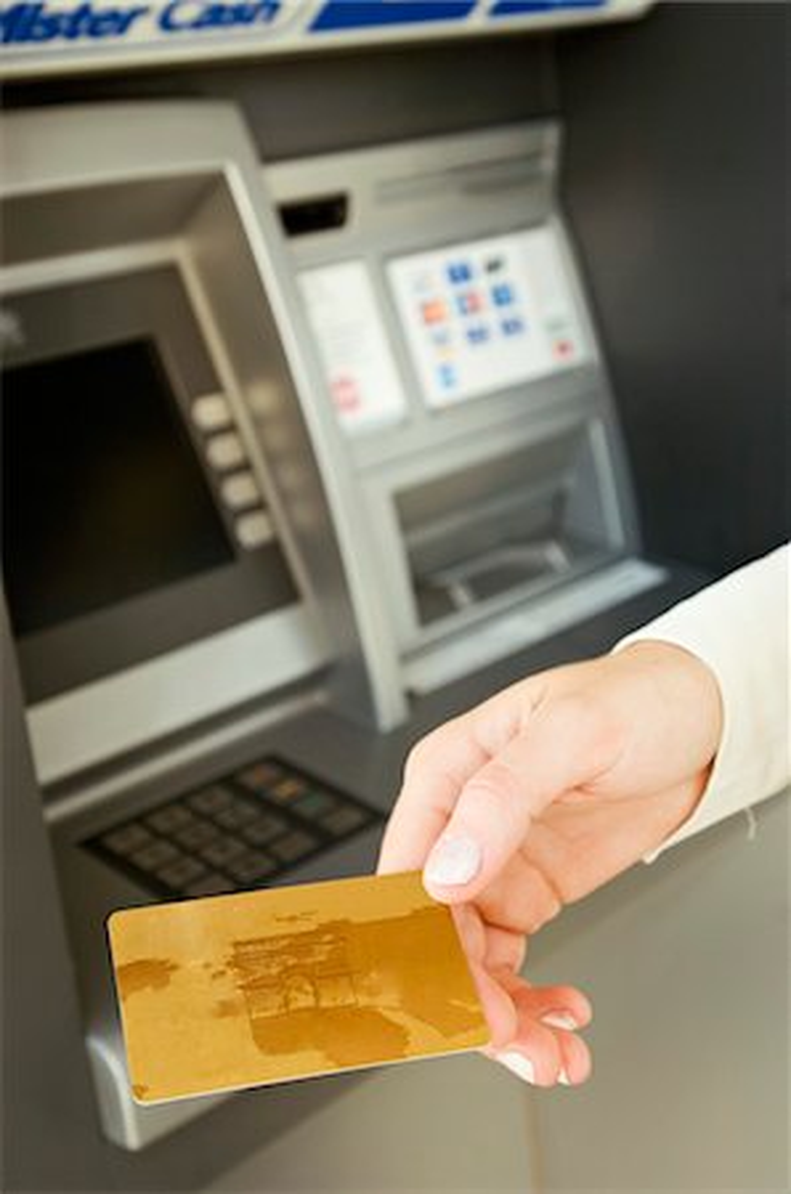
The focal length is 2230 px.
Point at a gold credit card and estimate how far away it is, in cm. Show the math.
Location: (290, 985)
Edge pixels: (120, 1001), (465, 967)
Apparent span = √((465 − 120)² + (1001 − 967)²) = 347 px
Real span ≈ 8.7 cm
Depth = focal length × real span / apparent span = 2230 × 8.7 / 347 = 55.9 cm
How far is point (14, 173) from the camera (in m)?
0.709
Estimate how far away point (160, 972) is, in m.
0.561
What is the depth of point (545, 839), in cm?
66.3
